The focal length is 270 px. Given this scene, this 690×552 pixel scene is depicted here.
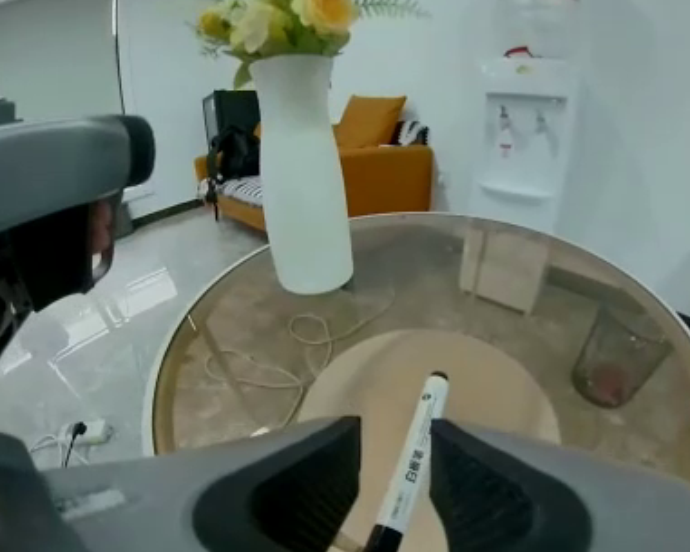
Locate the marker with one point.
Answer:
[404,484]

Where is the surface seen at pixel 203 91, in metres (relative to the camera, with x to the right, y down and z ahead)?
(-1.543, -1.910, 2.496)

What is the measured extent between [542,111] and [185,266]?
1.876 meters

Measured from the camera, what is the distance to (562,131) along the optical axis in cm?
57.1

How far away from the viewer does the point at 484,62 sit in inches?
25.84

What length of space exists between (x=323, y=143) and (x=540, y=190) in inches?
29.83

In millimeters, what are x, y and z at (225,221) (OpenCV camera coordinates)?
(-1047, -469, 2340)

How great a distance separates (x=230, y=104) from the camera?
2.191 meters

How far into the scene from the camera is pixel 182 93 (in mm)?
2388

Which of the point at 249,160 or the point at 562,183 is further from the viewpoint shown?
the point at 249,160

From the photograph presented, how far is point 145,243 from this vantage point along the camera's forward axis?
215.7cm

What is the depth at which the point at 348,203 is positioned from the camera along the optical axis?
3.446 feet

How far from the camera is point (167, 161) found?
2.605 metres

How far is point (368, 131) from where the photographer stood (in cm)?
131.2

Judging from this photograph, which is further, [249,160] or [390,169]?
[249,160]

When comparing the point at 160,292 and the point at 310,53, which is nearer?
the point at 310,53

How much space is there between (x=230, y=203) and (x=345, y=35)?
1624mm

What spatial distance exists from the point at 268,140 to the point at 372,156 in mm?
876
